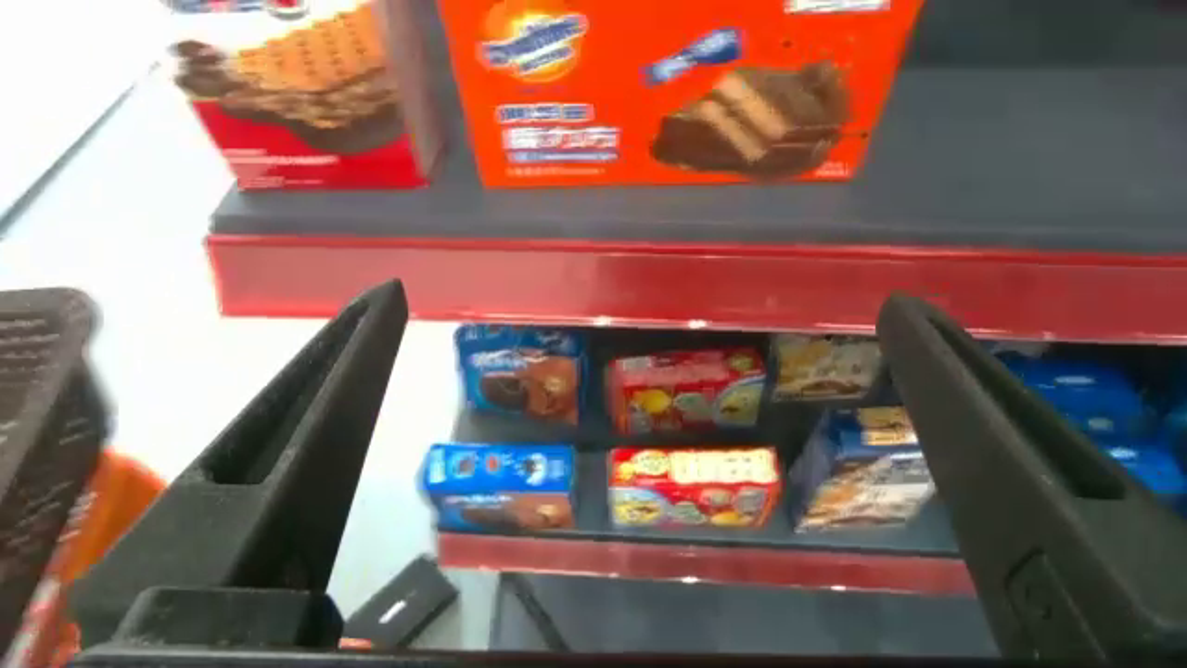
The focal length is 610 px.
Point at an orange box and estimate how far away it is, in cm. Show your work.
Pixel: (627, 91)
Opposite edges: (462, 93), (887, 93)
Size in the image = 887 − 462 = 425 px
Physical size ≈ 15.9 cm
Distance from the camera = focal length × physical size / size in the image = 610 × 15.9 / 425 = 22.8 cm
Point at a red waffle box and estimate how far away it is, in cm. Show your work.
Pixel: (299, 71)
Opposite edges: (186, 94), (427, 94)
Size in the image = 427 − 186 = 241 px
Physical size ≈ 8.9 cm
Distance from the camera = focal length × physical size / size in the image = 610 × 8.9 / 241 = 22.5 cm
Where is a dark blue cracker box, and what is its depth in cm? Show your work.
Pixel: (496, 485)
Opposite edges: (423, 488), (572, 488)
Size in the image = 572 − 423 = 149 px
Physical size ≈ 11.8 cm
Distance from the camera = focal length × physical size / size in the image = 610 × 11.8 / 149 = 48.3 cm
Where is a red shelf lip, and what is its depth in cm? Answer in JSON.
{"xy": [566, 281], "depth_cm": 24.9}
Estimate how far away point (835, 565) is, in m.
0.522
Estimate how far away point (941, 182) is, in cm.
25.1
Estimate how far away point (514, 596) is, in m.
0.847
